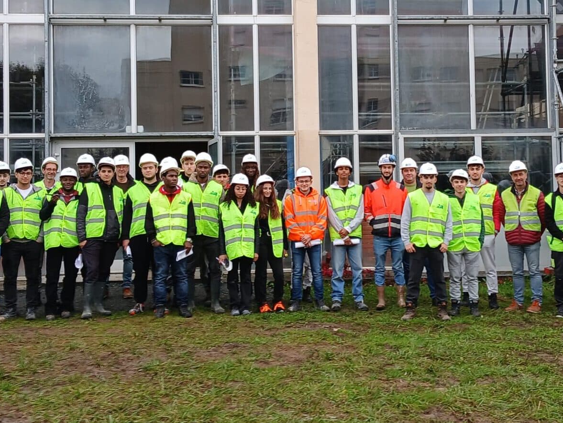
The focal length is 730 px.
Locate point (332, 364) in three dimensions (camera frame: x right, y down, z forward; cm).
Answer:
(44, 133, 632)

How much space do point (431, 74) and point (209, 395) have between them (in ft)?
28.3

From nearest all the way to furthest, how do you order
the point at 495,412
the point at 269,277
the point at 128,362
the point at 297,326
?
the point at 495,412, the point at 128,362, the point at 297,326, the point at 269,277

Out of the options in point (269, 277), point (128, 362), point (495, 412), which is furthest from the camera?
point (269, 277)

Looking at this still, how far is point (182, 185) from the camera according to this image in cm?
916

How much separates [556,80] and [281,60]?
4.65 metres

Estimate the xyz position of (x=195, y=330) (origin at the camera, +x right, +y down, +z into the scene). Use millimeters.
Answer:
(-923, 1283, 7947)

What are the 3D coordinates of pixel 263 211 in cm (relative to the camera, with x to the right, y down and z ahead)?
(-21, 0, 896)

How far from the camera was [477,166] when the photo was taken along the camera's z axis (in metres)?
9.49

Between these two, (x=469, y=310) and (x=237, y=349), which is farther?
(x=469, y=310)

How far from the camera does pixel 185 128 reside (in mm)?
12526

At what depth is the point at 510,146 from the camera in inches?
488

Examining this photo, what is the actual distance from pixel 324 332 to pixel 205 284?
8.53ft

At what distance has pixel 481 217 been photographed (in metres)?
8.80

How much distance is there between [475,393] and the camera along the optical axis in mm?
5438

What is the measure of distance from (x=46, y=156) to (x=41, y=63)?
160 cm

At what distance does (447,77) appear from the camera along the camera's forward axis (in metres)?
12.6

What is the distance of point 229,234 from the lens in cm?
883

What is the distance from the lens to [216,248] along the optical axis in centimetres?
906

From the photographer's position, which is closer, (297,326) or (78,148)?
(297,326)

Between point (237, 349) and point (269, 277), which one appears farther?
point (269, 277)

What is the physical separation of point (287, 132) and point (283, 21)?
1.93m

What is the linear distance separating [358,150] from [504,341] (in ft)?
19.2
